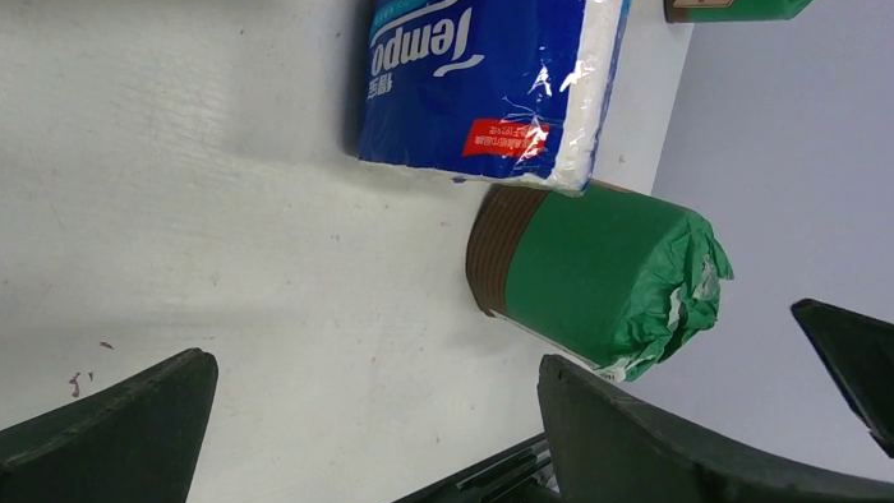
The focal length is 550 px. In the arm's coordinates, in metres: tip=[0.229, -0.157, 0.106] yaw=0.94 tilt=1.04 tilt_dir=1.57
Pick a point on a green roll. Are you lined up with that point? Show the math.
Green roll: at (600, 267)
Going straight down, the gripper lands at: (164, 288)
Gap right in the image ≈ 0.220 m
Gap up in the image ≈ -0.027 m (as if seen from straight overhead; perspective puts the point's pixel above the landing spot)
Image right, in the arm's axes = (cos(yaw), sin(yaw)) = (cos(0.94), sin(0.94)) = (0.590, 0.808)
Image up, in the arm's axes = (-sin(yaw), cos(yaw)) = (-0.808, 0.590)
Move = gap right · image right + gap up · image up = 0.220 · (0.590, 0.808) + (-0.027) · (-0.808, 0.590) = (0.152, 0.162) m
Target = tip + move = (0.229, -0.157) + (0.152, 0.162) = (0.381, 0.005) m
Length of the move = √(0.152² + 0.162²) = 0.222 m
Lined up (within 0.02 m)? 0.222 ≥ 0.02, so no
